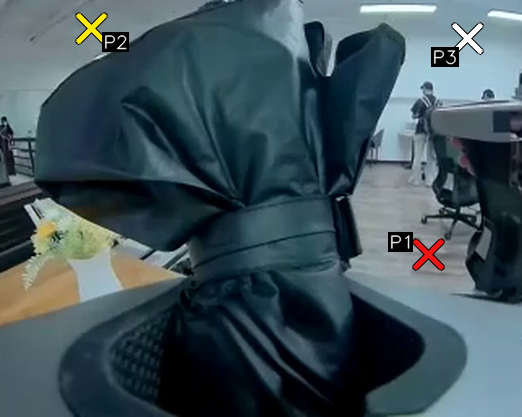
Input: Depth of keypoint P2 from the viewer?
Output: 12.5 ft
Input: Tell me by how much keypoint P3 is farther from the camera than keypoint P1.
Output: 4.2 ft
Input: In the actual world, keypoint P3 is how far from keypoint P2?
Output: 26.6 ft
